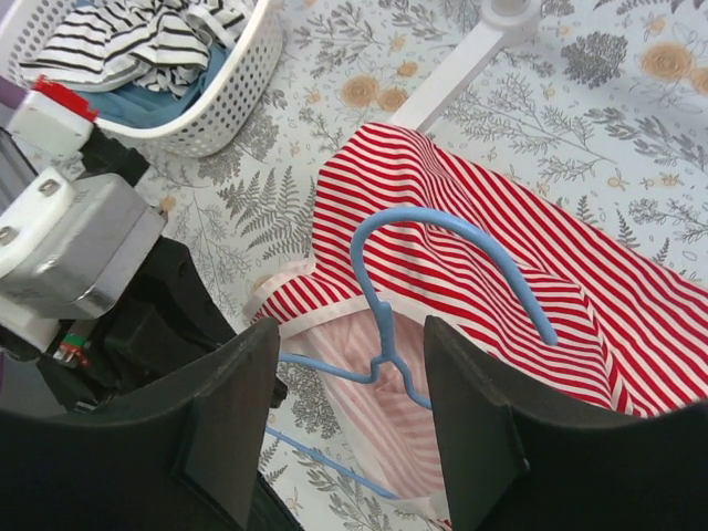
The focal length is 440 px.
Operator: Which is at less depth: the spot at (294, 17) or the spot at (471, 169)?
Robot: spot at (471, 169)
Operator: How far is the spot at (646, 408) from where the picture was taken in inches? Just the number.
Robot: 12
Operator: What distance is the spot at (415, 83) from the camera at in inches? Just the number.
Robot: 18
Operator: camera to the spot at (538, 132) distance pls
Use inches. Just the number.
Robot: 16
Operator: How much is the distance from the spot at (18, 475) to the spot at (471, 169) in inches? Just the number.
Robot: 15
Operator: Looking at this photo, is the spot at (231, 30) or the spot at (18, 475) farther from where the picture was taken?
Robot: spot at (231, 30)
